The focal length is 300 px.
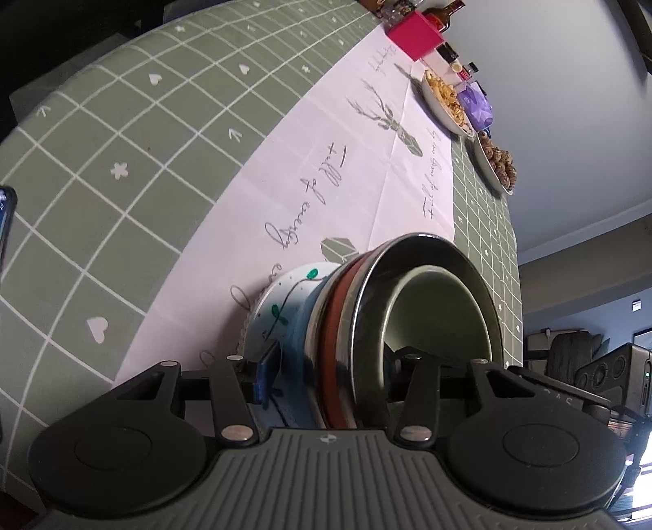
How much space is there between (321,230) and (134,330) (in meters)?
0.171

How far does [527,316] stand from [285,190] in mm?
2695

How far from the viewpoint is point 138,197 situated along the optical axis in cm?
16.9

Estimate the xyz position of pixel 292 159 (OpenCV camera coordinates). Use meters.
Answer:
(-0.032, -0.104, 0.267)

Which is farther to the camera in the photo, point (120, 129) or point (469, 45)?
point (469, 45)

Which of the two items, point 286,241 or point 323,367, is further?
point 286,241

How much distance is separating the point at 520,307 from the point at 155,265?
0.657 meters

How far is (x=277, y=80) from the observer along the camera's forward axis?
0.955 ft

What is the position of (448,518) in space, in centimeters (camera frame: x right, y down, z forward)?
(2.0, 4.1, 3.5)

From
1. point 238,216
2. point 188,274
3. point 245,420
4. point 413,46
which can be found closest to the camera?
point 245,420

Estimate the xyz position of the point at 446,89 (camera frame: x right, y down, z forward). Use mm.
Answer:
(267, -408, 552)

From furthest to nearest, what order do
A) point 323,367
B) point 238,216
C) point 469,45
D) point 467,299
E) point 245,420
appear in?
point 469,45, point 238,216, point 467,299, point 323,367, point 245,420

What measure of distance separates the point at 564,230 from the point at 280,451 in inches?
69.03

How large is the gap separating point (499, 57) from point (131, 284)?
1.183 metres

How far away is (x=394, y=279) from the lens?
0.121 meters

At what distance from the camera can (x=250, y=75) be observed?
26.6cm

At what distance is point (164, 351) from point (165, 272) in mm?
49

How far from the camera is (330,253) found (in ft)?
0.855

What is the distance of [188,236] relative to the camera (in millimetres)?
187

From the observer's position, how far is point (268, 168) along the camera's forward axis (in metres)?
0.246

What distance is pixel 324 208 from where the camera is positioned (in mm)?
274

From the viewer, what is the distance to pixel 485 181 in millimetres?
665

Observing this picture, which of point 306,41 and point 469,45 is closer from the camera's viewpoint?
point 306,41
